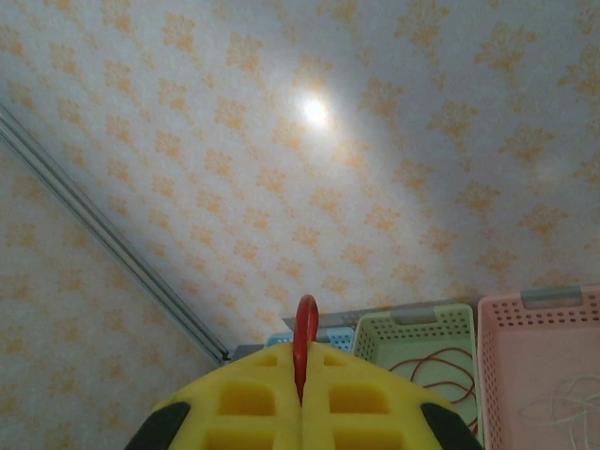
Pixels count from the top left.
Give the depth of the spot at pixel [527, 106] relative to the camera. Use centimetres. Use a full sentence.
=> The depth of the spot at pixel [527, 106] is 42.5 centimetres.
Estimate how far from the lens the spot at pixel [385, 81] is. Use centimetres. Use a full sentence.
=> The camera is separated from the spot at pixel [385, 81] by 45.6 centimetres.
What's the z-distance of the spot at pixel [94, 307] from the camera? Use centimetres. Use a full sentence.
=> In this image, the depth of the spot at pixel [94, 307] is roughly 76.5 centimetres.
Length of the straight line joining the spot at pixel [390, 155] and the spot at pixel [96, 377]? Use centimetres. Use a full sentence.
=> Measured point to point, the spot at pixel [390, 155] and the spot at pixel [96, 377] are 70.4 centimetres apart.
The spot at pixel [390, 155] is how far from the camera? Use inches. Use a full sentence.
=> From the lens, the spot at pixel [390, 155] is about 20.3 inches away.
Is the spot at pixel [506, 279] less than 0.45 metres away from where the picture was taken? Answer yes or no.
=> No.
